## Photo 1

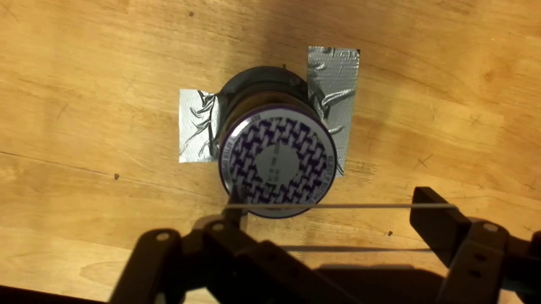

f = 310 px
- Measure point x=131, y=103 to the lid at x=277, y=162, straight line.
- 18.6cm
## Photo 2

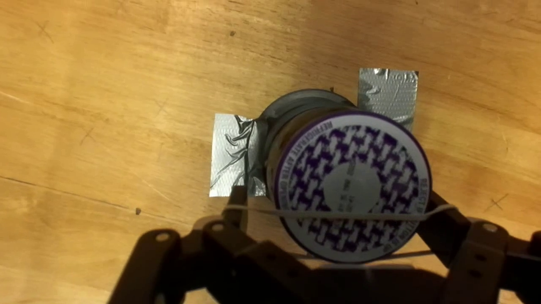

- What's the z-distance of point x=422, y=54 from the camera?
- 25.5cm
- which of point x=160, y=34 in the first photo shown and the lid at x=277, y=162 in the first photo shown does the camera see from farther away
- Point x=160, y=34 in the first photo shown
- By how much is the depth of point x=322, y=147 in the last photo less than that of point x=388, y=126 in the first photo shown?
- 18.6cm
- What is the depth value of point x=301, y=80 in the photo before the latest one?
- 29.2cm
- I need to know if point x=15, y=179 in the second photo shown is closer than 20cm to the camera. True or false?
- False
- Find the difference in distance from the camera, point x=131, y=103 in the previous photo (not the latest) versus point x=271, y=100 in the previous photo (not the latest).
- 10.8cm
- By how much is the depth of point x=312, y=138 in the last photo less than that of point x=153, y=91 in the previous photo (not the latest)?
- 16.2cm
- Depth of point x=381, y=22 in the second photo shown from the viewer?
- 25.2cm
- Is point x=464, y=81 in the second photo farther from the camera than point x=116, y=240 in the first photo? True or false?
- False
